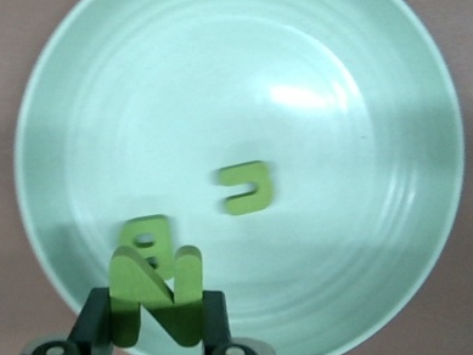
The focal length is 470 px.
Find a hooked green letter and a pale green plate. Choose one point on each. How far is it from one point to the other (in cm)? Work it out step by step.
Hooked green letter: at (263, 184), depth ≈ 22.1 cm
Pale green plate: at (353, 74), depth ≈ 22.2 cm
Gap in the image plane ≈ 6.7 cm
Depth gap = 22.2 - 22.1 = 0.1 cm
Straight-line distance = √(gap in the image plane² + depth gap²) = √(6.7² + 0.1²) = 6.7 cm
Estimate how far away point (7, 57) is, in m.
0.227
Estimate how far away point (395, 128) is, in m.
0.221
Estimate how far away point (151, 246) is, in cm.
22.4
